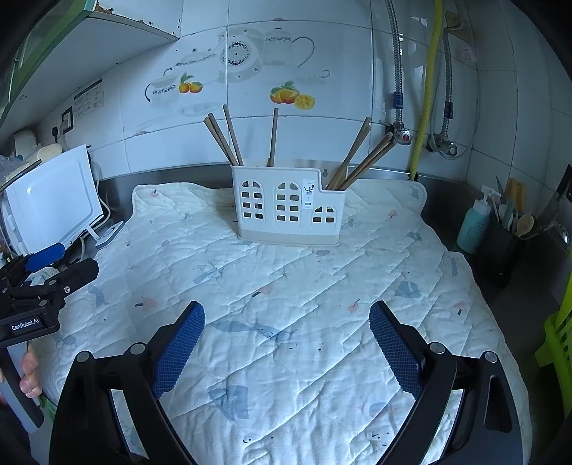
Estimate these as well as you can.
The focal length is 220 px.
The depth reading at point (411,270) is thirty-three centimetres.
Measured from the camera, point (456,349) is nineteen centimetres away.
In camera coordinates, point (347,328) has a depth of twenty-five centimetres.
